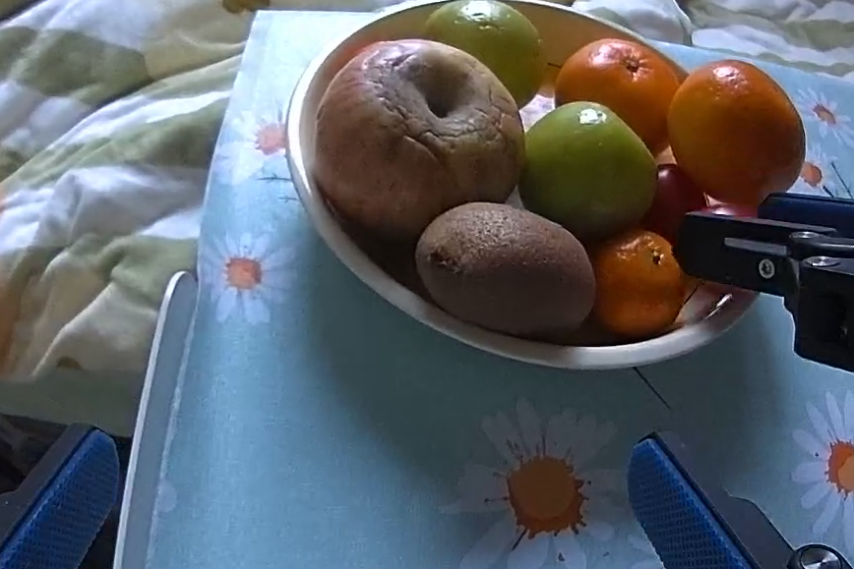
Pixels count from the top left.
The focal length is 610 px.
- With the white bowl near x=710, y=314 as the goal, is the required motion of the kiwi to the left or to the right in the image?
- Right.
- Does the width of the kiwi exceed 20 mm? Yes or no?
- Yes.
